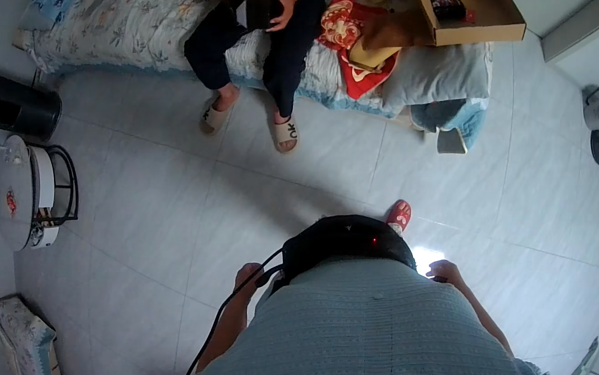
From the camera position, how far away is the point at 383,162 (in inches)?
52.39

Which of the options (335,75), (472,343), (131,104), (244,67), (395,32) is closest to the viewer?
(472,343)

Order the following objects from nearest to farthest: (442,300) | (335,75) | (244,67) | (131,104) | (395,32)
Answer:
1. (442,300)
2. (395,32)
3. (335,75)
4. (244,67)
5. (131,104)

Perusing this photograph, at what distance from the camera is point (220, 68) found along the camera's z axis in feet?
3.49

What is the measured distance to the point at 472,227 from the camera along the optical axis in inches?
51.28

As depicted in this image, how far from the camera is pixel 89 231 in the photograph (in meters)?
1.50

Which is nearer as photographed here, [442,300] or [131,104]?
[442,300]

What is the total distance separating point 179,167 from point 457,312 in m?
1.45

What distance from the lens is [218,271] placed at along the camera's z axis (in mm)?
1433

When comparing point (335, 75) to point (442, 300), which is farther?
point (335, 75)

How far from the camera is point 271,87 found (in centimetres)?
102.2

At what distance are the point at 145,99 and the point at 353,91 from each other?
122.7 cm

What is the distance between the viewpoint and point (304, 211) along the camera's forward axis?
1.40m

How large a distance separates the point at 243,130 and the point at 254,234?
21.28 inches

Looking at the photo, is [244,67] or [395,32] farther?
[244,67]

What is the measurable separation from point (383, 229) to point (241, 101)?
3.678ft

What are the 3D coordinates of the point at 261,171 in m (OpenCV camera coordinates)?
(-0.196, -0.079, 1.411)

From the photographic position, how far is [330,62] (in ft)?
3.15

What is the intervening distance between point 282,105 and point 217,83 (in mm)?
332

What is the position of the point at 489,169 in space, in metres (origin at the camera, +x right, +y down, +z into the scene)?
(1.058, -0.091, 1.292)

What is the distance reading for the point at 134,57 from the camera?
1148 mm

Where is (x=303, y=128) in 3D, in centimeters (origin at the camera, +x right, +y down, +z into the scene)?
(2.0, -28.8, 135.1)

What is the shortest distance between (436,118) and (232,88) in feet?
3.11
